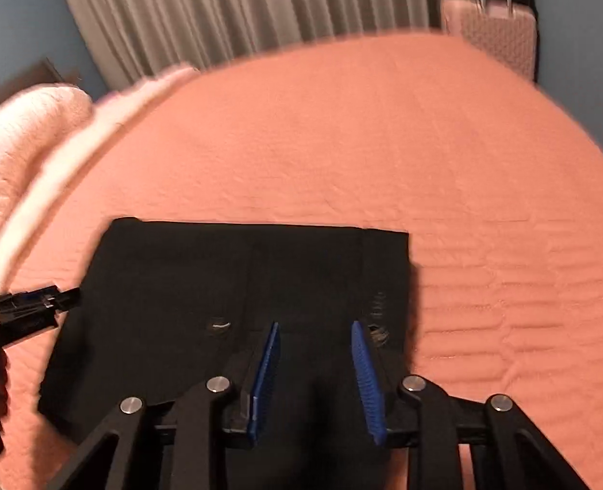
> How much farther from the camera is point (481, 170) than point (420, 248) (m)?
0.039
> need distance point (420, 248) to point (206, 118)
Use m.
0.518
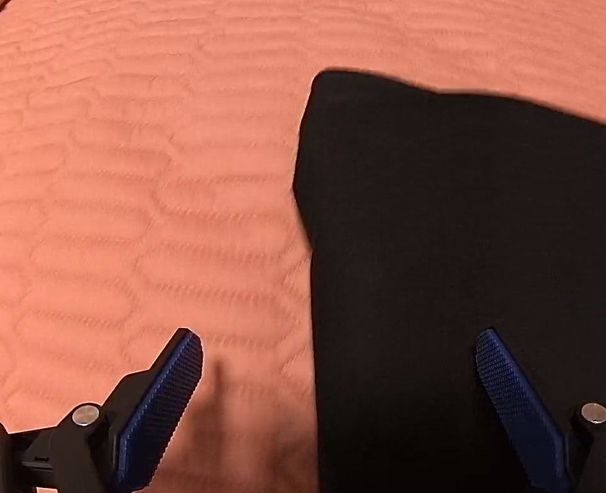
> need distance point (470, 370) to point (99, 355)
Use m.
0.146
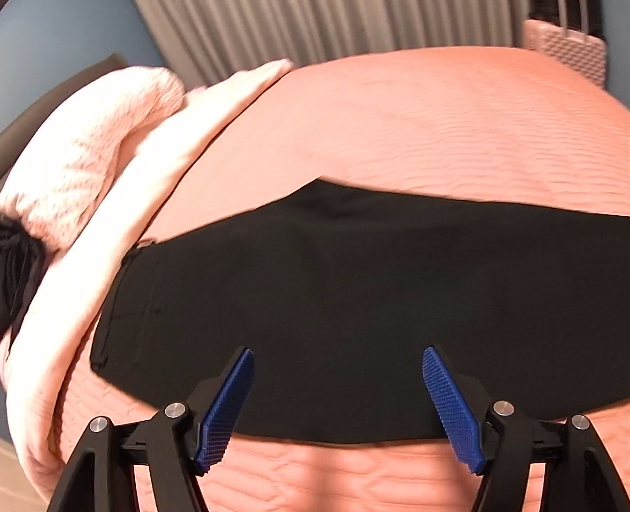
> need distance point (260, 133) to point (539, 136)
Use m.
0.515
